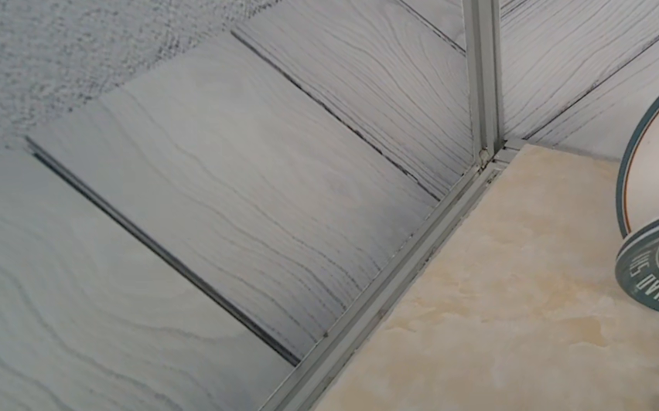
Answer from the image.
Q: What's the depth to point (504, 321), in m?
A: 0.385 m
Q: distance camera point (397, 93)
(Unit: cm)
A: 47.9 cm
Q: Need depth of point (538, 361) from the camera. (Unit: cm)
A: 35.2 cm
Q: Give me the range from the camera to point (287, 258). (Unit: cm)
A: 42.6 cm
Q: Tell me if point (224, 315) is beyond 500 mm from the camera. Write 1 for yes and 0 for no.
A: 0
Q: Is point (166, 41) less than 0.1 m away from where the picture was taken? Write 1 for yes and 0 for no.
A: 0
